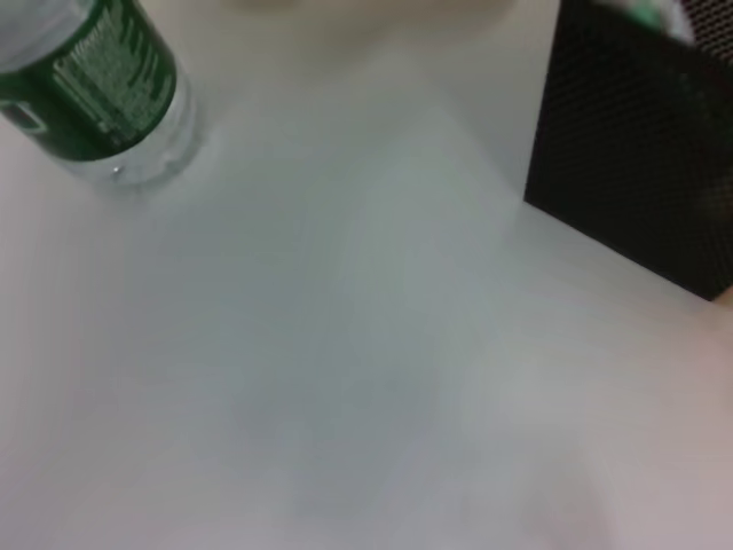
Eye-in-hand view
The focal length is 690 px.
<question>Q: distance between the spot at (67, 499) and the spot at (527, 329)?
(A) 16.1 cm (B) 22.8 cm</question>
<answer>A</answer>
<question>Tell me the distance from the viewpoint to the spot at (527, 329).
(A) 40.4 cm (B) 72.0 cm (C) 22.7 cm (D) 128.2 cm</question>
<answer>C</answer>
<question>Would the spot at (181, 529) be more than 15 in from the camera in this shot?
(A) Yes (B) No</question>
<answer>B</answer>
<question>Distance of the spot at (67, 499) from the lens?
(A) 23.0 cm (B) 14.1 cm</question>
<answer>A</answer>
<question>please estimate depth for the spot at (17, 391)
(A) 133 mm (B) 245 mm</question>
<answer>B</answer>
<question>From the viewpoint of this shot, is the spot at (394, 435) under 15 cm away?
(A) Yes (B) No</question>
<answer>B</answer>
